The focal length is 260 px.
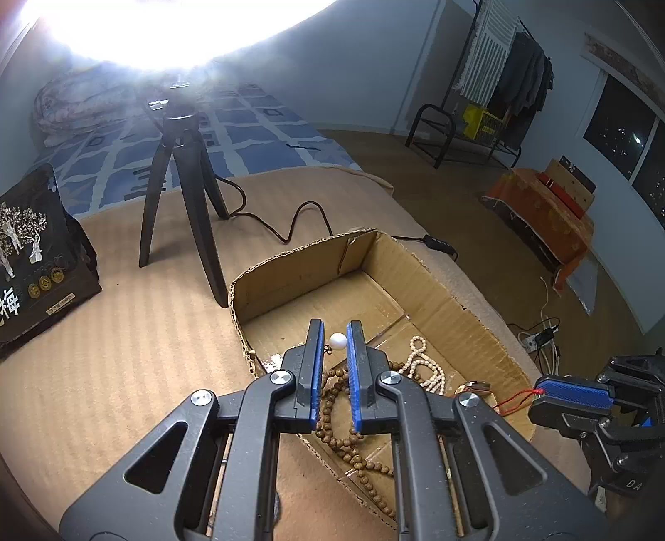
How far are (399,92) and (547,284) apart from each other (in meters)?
1.64

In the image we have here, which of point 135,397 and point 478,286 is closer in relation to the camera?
point 135,397

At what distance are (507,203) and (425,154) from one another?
2.413ft

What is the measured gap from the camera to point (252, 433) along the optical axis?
0.05m

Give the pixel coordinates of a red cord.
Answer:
(515,402)

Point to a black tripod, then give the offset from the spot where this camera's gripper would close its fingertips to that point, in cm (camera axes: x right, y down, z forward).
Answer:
(196, 201), offset (-11.3, -8.6, 5.7)

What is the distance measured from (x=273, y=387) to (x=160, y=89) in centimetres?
20.8

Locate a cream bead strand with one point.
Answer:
(424, 366)

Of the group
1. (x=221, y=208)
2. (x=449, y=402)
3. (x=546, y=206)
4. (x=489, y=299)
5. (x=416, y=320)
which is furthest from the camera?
(x=546, y=206)

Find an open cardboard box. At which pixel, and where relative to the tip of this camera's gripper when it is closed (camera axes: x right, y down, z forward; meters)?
(291, 283), offset (-0.038, -0.016, 0.102)

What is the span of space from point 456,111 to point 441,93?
0.21 metres

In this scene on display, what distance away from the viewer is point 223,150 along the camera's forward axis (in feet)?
1.54

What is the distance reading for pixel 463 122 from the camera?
153.7 cm

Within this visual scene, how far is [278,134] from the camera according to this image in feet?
1.91

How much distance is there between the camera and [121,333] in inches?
7.05

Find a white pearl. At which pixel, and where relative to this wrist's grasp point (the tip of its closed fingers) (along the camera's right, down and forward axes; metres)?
(338, 341), offset (0.003, 0.003, -0.011)

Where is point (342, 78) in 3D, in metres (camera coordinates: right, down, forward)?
(0.061, -1.193, 1.343)

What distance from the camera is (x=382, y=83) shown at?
1.48 m

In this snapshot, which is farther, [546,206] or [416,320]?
[546,206]

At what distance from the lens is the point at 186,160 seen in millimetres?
168

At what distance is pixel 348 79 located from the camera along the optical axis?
53.80 inches

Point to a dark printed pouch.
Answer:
(38, 254)

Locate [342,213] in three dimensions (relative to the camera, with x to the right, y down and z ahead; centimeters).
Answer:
(1.5, -7.3, 37.5)
